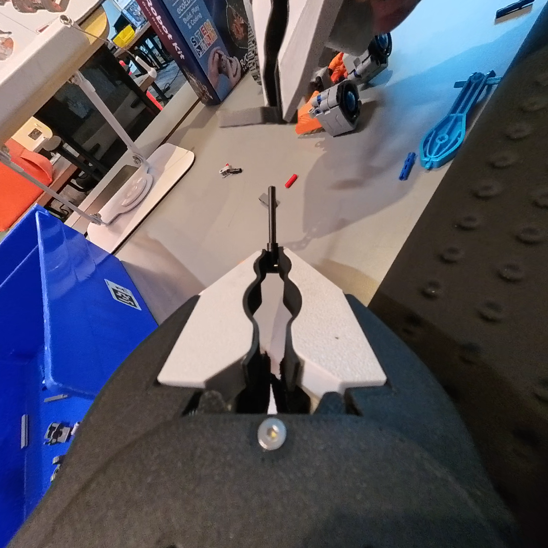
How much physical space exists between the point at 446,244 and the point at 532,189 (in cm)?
4.8

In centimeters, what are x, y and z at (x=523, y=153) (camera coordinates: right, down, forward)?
(13.9, -6.7, 12.8)

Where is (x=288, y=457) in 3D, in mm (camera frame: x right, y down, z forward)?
(3, 37, 46)

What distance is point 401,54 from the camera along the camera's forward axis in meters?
0.25

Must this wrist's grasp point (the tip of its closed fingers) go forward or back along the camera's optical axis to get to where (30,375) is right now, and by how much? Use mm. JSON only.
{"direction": "forward", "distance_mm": 146}

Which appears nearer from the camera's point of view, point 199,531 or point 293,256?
point 199,531

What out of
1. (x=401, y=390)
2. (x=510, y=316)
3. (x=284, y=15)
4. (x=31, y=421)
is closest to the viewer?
(x=401, y=390)

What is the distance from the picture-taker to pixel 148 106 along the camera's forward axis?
1.27 metres

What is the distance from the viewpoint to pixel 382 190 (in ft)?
0.60

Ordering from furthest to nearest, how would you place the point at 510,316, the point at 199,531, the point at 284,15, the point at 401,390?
the point at 284,15
the point at 510,316
the point at 401,390
the point at 199,531

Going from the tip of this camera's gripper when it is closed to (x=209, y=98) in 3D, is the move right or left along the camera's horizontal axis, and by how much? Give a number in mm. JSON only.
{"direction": "left", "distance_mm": 120}

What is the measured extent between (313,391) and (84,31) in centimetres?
44.1

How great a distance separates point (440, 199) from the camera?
0.14m

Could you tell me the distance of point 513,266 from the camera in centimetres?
10.8

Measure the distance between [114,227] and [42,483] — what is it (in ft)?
1.05

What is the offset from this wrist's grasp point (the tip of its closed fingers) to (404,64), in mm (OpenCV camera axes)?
(135, -203, 87)

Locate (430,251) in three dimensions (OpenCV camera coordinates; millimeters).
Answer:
(87, -12, 128)

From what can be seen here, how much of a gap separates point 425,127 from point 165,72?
18.376 ft

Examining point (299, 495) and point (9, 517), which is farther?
point (9, 517)

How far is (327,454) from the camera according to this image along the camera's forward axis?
1.81 inches

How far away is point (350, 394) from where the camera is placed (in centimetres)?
6.1

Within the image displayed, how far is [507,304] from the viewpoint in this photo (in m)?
0.10

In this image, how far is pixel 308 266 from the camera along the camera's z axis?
112mm

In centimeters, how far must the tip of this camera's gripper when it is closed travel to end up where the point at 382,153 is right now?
13.8

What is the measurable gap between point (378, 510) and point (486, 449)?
3.25 inches

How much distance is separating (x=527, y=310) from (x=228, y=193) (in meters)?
0.27

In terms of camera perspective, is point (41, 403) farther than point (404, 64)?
Yes
